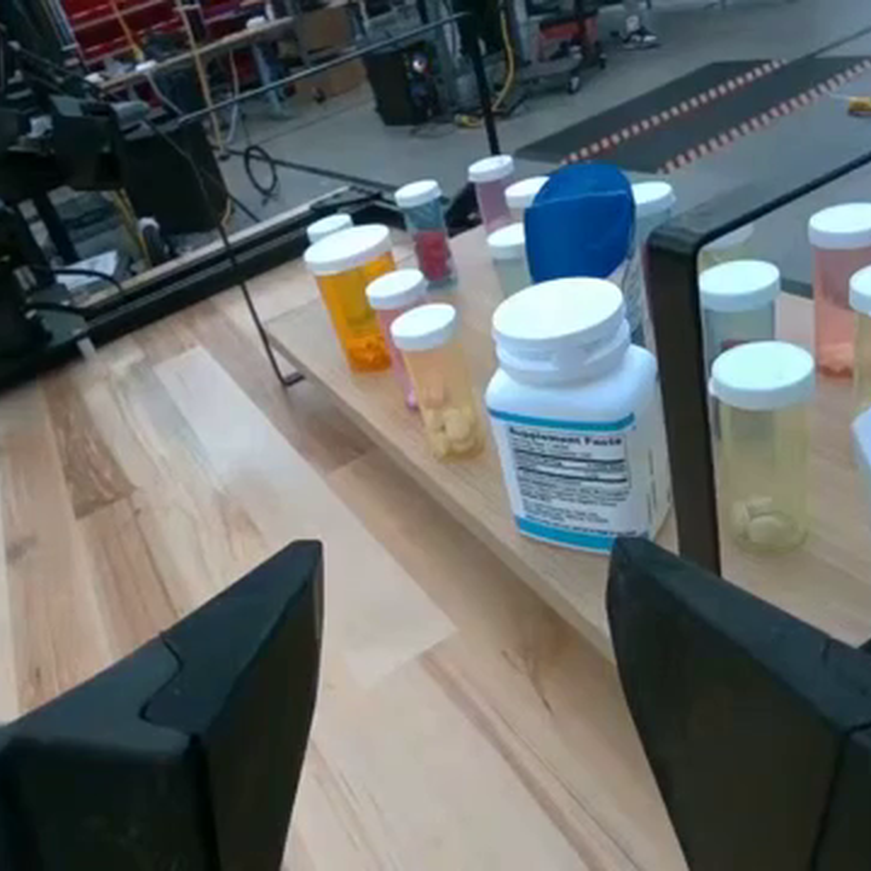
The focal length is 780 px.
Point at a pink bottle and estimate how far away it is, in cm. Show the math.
Location: (850, 228)
Opposite edges: (851, 204), (851, 376)
Size in pixels = 376 - 204 = 172 px
Physical size ~ 6.4 cm
Depth = focal length * physical size / size in pixels = 780 * 6.4 / 172 = 29.0 cm
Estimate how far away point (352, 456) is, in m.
0.445
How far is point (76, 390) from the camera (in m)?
0.647
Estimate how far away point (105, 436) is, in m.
0.558
